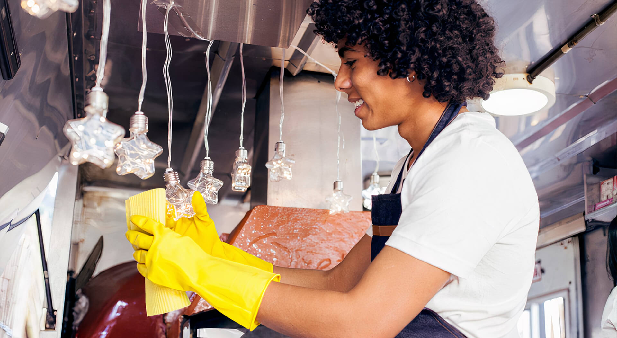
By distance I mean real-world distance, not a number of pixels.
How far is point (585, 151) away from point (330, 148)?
1.80 m

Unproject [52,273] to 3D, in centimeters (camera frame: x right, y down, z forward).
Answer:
(-122, 50, 228)

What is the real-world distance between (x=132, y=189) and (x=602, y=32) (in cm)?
286

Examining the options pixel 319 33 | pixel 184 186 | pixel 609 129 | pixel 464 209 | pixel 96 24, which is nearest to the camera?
pixel 464 209

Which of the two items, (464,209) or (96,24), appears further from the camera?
(96,24)

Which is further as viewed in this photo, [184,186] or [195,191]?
[184,186]

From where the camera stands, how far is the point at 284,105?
2.33 meters

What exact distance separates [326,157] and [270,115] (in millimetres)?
339

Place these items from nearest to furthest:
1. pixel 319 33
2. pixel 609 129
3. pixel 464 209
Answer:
1. pixel 464 209
2. pixel 319 33
3. pixel 609 129

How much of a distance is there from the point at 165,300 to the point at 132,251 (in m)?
2.10

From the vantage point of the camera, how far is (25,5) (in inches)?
40.7

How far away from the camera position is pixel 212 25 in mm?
1587

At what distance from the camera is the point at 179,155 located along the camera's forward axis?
11.3 ft

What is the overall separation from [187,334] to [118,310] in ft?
2.30

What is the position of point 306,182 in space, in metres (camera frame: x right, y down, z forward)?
(-0.01, 0.06, 2.26)

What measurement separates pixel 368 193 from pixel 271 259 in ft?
1.92

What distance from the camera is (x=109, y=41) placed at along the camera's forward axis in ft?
7.00

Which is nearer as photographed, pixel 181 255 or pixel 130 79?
pixel 181 255

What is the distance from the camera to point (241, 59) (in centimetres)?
173

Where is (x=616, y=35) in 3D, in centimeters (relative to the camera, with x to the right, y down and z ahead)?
(127, -55, 199)

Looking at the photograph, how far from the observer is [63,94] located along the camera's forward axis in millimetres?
2006

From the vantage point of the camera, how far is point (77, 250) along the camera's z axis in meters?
2.83

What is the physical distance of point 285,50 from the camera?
2178 millimetres
